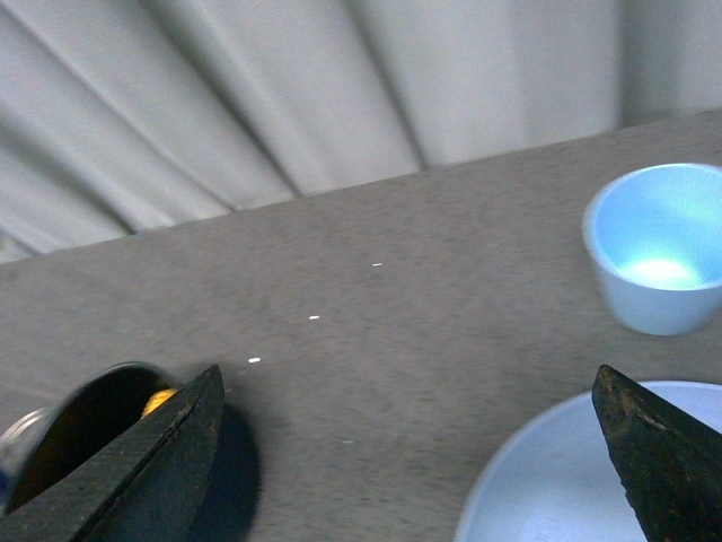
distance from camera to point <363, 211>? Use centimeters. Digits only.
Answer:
44.2
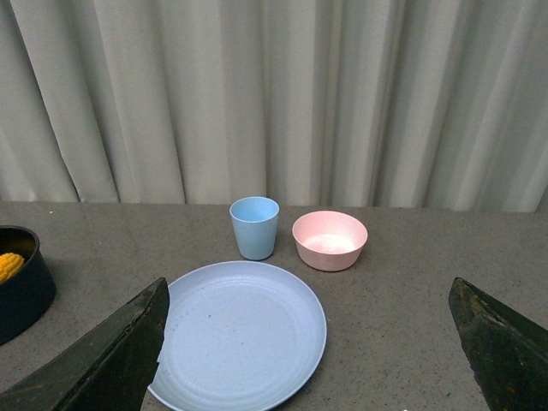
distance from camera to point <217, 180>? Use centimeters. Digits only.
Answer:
70.0
